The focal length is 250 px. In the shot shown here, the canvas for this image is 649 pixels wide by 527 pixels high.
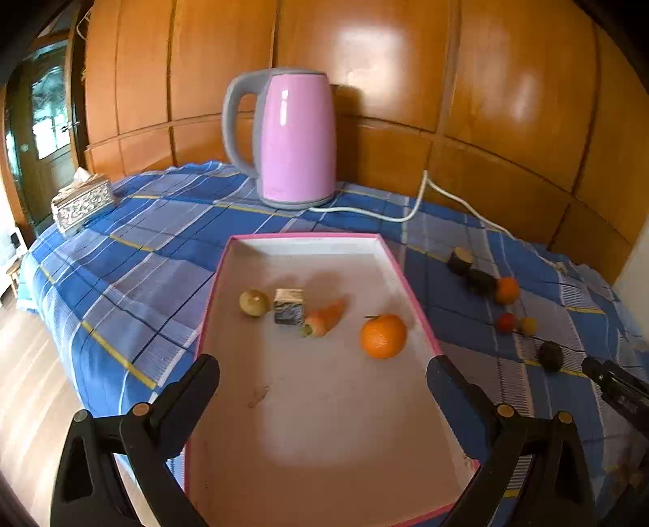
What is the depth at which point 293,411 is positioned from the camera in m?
0.166

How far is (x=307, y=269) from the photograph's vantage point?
0.288 m

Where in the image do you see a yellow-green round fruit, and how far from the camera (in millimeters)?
(254, 302), 218 millimeters

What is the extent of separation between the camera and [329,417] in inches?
6.48

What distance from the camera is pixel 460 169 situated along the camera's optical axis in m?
0.441

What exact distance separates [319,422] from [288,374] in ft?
0.154

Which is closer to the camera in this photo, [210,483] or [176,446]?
[176,446]

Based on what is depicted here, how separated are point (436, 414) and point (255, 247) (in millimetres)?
264

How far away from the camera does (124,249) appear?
31.6cm

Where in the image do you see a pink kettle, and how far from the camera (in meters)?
(296, 138), 0.336 meters

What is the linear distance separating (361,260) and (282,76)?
30.2 centimetres

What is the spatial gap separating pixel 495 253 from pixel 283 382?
1.384ft

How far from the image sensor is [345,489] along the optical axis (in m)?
0.123

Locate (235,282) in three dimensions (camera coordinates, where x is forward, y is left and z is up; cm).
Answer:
(26.2, 9.5, 0.0)

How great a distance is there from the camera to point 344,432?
15.6 cm

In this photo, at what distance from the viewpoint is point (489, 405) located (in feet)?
0.206

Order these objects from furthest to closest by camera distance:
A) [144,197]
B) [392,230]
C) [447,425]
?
[144,197], [392,230], [447,425]

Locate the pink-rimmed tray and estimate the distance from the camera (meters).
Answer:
(211, 308), 0.205 meters

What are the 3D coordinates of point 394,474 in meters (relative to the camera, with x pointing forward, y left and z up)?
(0.131, -0.050, -0.134)

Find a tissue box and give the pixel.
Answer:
[81, 201]

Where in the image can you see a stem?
(371,317)

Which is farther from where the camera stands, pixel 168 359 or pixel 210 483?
pixel 168 359
